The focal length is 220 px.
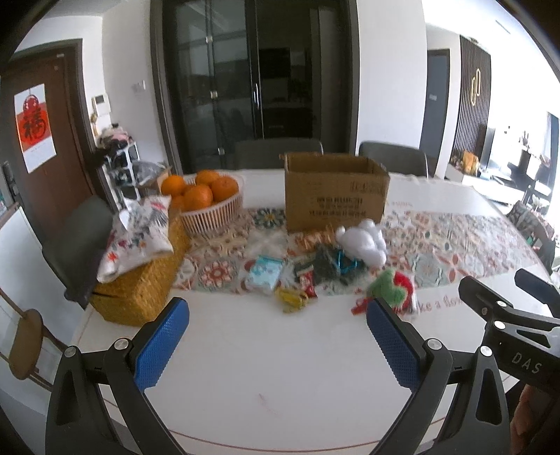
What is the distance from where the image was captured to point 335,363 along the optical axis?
10.88 inches

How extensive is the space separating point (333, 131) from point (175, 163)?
1.393 metres

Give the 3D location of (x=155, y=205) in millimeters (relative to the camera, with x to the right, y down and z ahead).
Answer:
(-242, -65, 377)

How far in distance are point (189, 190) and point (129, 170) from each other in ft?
4.996

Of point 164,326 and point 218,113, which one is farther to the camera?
point 218,113

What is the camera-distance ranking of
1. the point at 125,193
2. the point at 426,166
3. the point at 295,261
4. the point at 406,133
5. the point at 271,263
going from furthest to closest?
the point at 125,193 > the point at 406,133 > the point at 426,166 > the point at 295,261 > the point at 271,263

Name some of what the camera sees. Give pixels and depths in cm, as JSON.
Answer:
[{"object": "printed cushion", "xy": [138, 234], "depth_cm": 29.6}, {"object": "white worktop", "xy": [266, 368], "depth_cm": 27.8}, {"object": "woven yellow basket", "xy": [140, 290], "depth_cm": 28.9}, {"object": "pale blue packet", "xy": [264, 274], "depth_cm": 38.4}, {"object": "open cardboard box", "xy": [334, 190], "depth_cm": 43.7}]

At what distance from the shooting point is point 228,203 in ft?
1.676

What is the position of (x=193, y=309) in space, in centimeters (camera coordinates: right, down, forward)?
(-15.4, 13.2, 35.9)

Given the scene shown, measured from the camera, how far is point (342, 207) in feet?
1.514

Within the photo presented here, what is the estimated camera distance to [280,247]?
1.574 ft

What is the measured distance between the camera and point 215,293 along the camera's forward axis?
0.389 meters

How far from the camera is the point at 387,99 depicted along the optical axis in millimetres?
1222

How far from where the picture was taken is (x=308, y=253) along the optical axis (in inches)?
18.15

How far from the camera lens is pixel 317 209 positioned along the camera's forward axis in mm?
469

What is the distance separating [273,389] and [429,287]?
0.358 meters

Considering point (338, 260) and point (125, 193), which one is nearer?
point (338, 260)

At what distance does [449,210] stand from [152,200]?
89.5 cm
